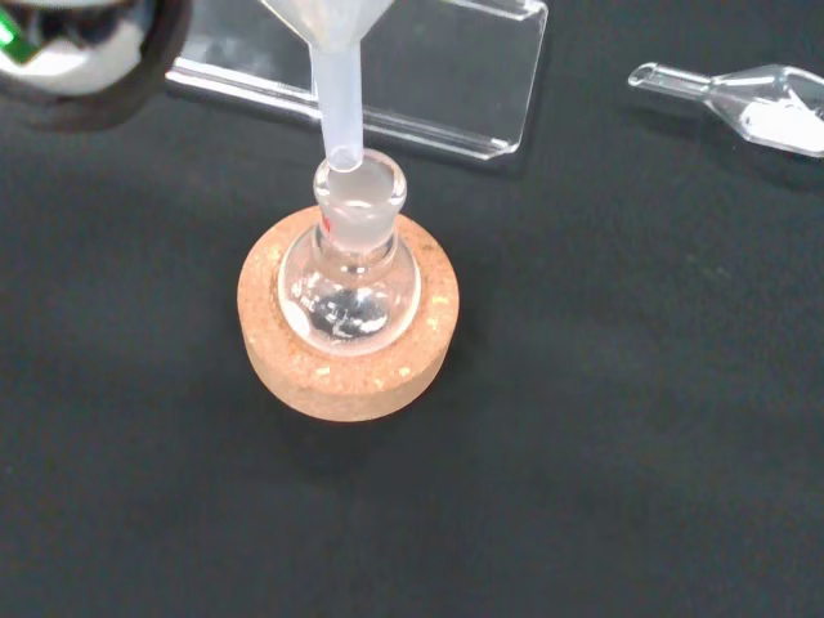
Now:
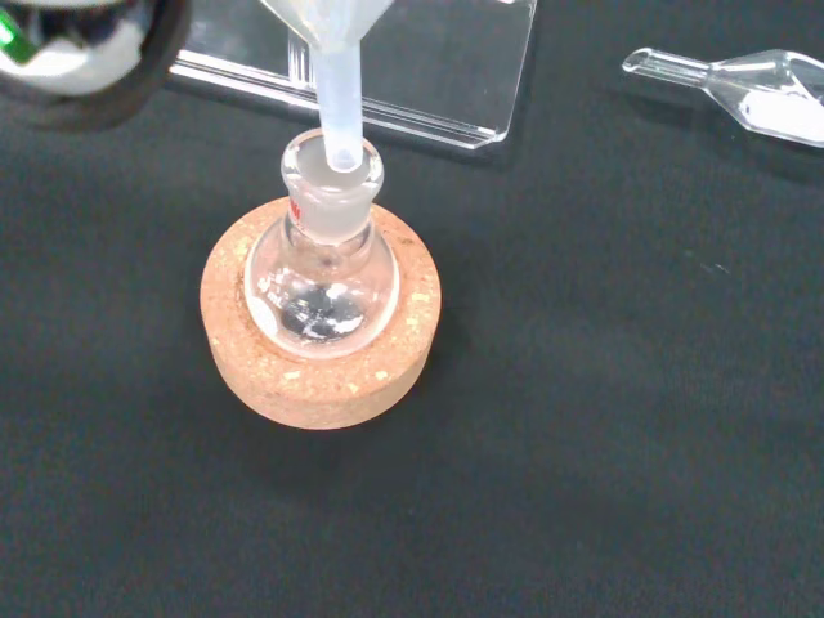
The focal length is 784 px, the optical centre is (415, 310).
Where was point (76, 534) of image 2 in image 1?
[124, 517]
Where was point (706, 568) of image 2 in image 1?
[705, 552]
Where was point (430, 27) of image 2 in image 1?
[447, 44]
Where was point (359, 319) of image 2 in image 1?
[384, 320]
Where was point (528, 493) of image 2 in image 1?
[540, 482]
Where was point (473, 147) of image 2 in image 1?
[487, 157]
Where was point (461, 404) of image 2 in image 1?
[477, 399]
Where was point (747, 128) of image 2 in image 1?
[747, 138]
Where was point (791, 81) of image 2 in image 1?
[788, 95]
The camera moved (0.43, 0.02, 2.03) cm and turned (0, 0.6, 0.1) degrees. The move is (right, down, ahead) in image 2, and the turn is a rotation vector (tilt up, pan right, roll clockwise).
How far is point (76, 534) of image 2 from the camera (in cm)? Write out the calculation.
Same point in image 1: (124, 517)
Lens distortion: small
With the camera's turn undone = (124, 517) rotated by (0, -0.6, -0.1) degrees = (115, 518)
Parallax in x = 115 − 76 = 39 px
Pixels from centre = 115 − 415 = -300 px
Depth = (focal length × move right − pixels from centre × move ahead) / parallax = (784 × 0.43 − (-300) × 2.03) / 39 = (337.12 − (-609)) / 39 = 946.12 / 39 = 24.3 cm
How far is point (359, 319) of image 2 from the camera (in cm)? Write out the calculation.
Same point in image 1: (384, 320)
Lens distortion: small
With the camera's turn undone = (384, 320) rotated by (0, -0.6, -0.1) degrees = (376, 320)
Parallax in x = 376 − 359 = 17 px
Pixels from centre = 376 − 415 = -39 px
Depth = (focal length × move right − pixels from centre × move ahead) / parallax = (784 × 0.43 − (-39) × 2.03) / 17 = (337.12 − (-79.17)) / 17 = 416.29 / 17 = 24.5 cm
